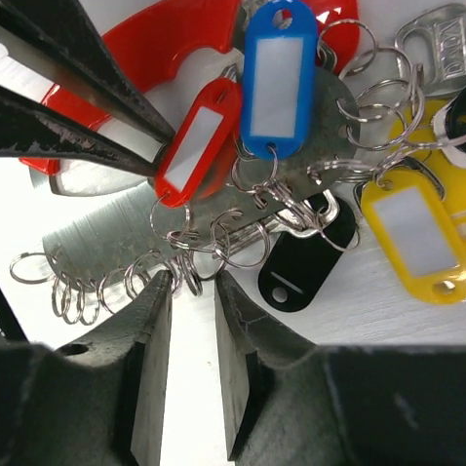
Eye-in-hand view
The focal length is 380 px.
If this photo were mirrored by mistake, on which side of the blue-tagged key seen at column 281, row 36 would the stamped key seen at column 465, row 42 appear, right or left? Left
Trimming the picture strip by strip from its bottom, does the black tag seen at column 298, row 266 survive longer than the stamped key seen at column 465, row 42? No
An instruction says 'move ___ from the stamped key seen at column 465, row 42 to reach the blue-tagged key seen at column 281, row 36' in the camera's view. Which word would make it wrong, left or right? Right
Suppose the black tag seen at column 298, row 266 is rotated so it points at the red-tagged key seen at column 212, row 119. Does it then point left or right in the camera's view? Left
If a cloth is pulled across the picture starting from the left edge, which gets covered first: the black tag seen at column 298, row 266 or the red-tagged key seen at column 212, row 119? The red-tagged key
